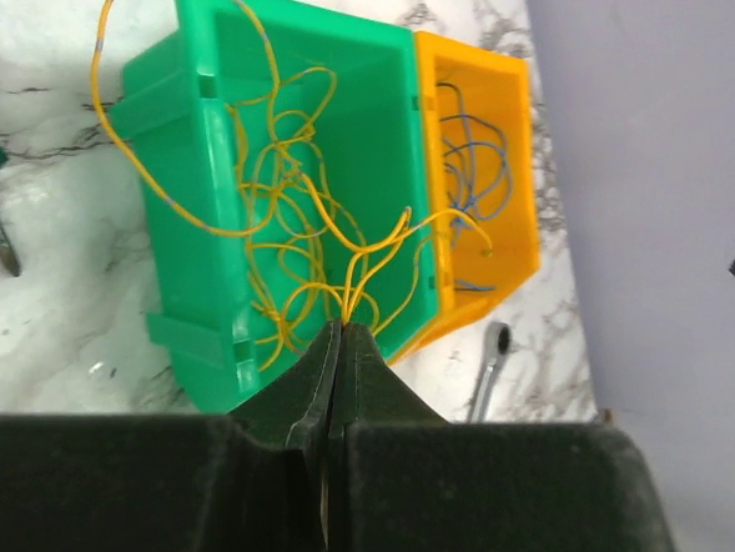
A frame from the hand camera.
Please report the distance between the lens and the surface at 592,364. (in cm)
64.7 centimetres.
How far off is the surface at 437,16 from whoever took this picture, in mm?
374 millimetres.
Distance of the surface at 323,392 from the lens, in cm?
9.1 centimetres.
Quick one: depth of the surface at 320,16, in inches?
7.4 inches.
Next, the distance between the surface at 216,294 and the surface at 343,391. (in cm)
9.5 centimetres.
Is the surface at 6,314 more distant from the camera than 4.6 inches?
Yes.
